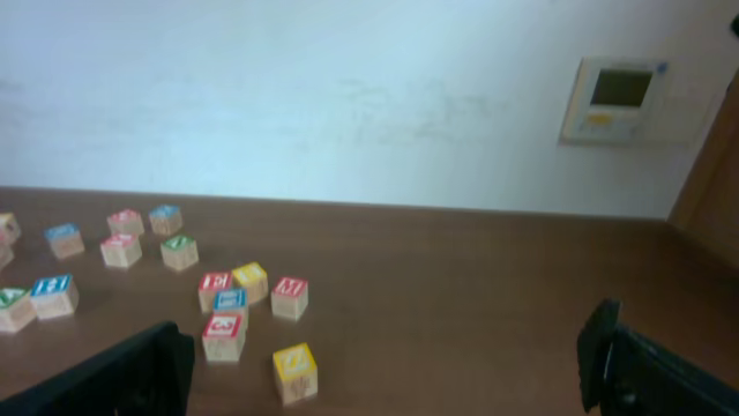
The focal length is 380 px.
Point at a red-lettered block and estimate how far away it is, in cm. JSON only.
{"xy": [291, 289], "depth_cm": 40.5}
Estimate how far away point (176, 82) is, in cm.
58.0
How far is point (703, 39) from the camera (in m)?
0.550
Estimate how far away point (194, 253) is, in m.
0.484
